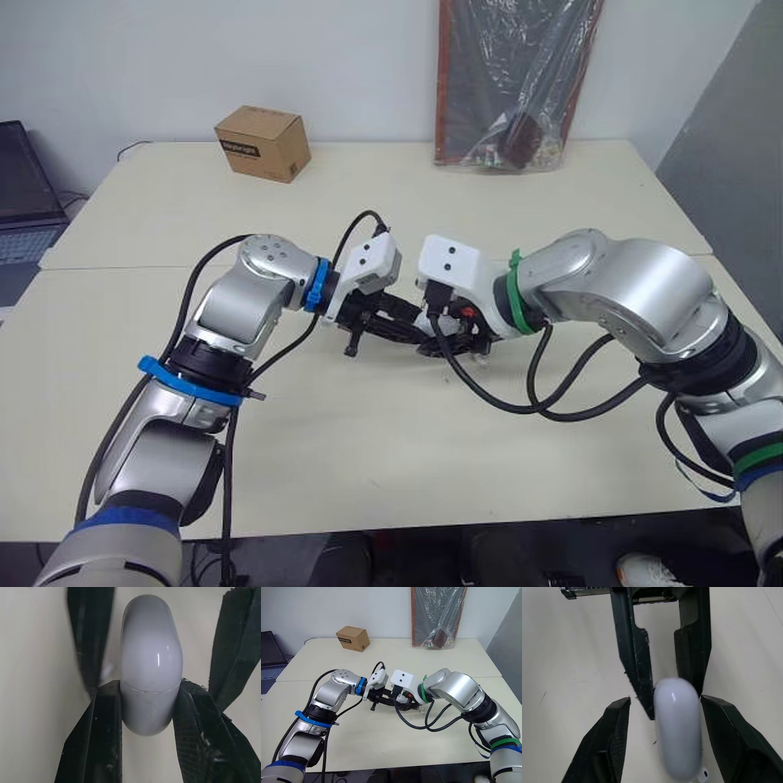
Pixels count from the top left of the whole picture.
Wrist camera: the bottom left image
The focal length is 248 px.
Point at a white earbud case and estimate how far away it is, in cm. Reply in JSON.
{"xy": [150, 660], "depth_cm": 7.5}
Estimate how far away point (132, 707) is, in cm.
8.2
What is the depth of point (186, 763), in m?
0.07
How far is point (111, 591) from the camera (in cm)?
9.5
